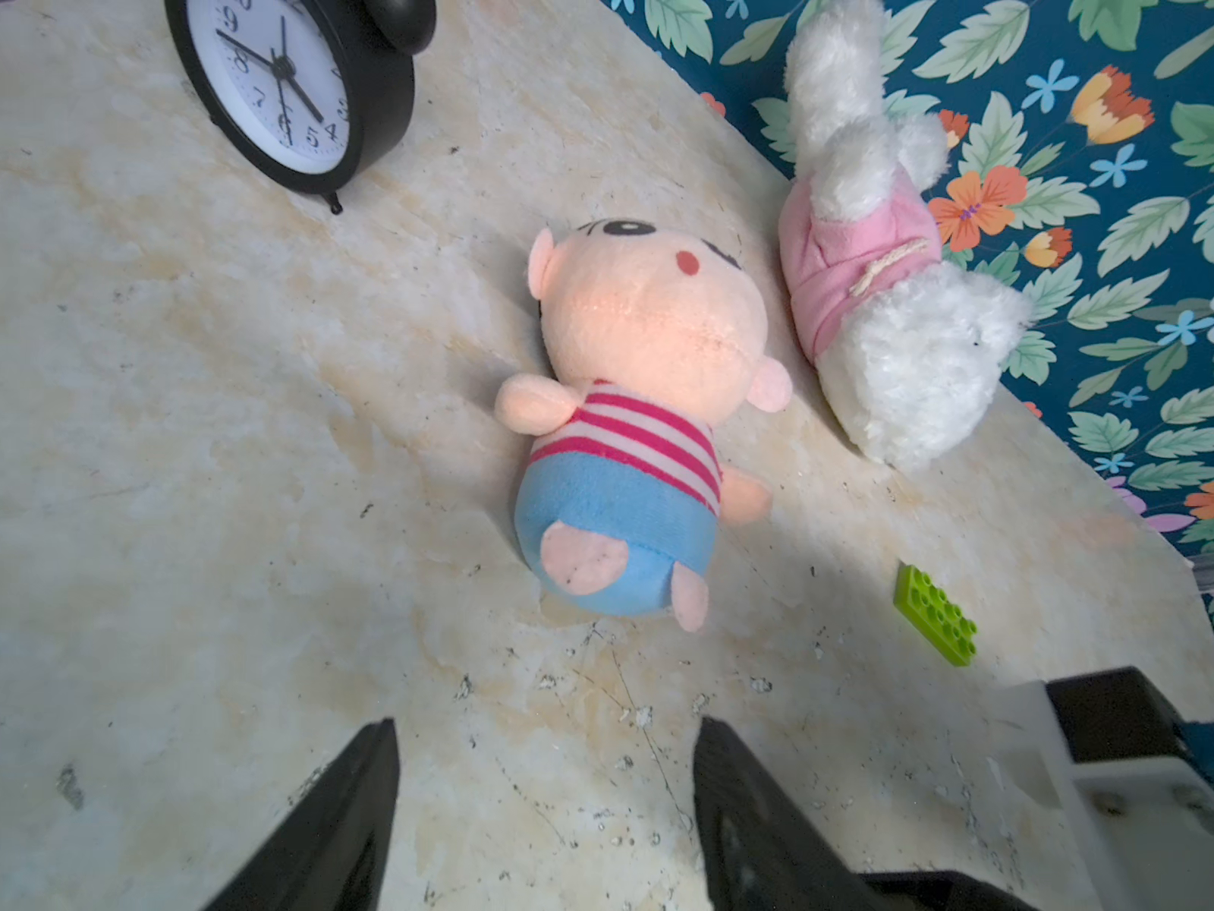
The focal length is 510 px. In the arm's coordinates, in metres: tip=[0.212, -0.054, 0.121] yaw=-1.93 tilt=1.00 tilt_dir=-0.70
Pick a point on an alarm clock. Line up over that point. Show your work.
Alarm clock: pixel (302, 77)
Going straight down, the gripper lands at: (409, 734)
Offset right in the image ≈ -0.081 m
Offset up in the image ≈ 0.223 m
Image right, in the arm's axes = (cos(yaw), sin(yaw)) = (cos(-1.93), sin(-1.93)) = (-0.352, -0.936)
Image up, in the arm's axes = (-sin(yaw), cos(yaw)) = (0.936, -0.352)
Move = offset right × image right + offset up × image up = -0.081 × (-0.352, -0.936) + 0.223 × (0.936, -0.352) = (0.237, -0.003) m
New position = tip + move = (0.212, -0.054) + (0.237, -0.003) = (0.449, -0.057) m
Distance to move = √(0.237² + (-0.003)²) = 0.237 m
Lined up already (within 0.02 m)? 0.237 ≥ 0.02, so no
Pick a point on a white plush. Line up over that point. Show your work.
White plush: pixel (909, 371)
Going straight down, the gripper lands at: (409, 734)
Offset right in the image ≈ 0.252 m
Offset up in the image ≈ 0.176 m
Image right, in the arm's axes = (cos(yaw), sin(yaw)) = (cos(-1.93), sin(-1.93)) = (-0.352, -0.936)
Image up, in the arm's axes = (-sin(yaw), cos(yaw)) = (0.936, -0.352)
Move = offset right × image right + offset up × image up = 0.252 × (-0.352, -0.936) + 0.176 × (0.936, -0.352) = (0.076, -0.298) m
New position = tip + move = (0.212, -0.054) + (0.076, -0.298) = (0.288, -0.352) m
Distance to move = √(0.076² + (-0.298)²) = 0.308 m
Lined up already (within 0.02 m)? 0.308 ≥ 0.02, so no
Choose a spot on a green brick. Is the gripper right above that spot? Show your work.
Green brick: pixel (919, 599)
Going straight down, the gripper lands at: (409, 734)
Offset right in the image ≈ 0.319 m
Offset up in the image ≈ 0.070 m
Image right, in the arm's axes = (cos(yaw), sin(yaw)) = (cos(-1.93), sin(-1.93)) = (-0.352, -0.936)
Image up, in the arm's axes = (-sin(yaw), cos(yaw)) = (0.936, -0.352)
Move = offset right × image right + offset up × image up = 0.319 × (-0.352, -0.936) + 0.070 × (0.936, -0.352) = (-0.047, -0.323) m
New position = tip + move = (0.212, -0.054) + (-0.047, -0.323) = (0.165, -0.377) m
Distance to move = √((-0.047)² + (-0.323)²) = 0.326 m
Lined up (within 0.02 m)? 0.326 ≥ 0.02, so no
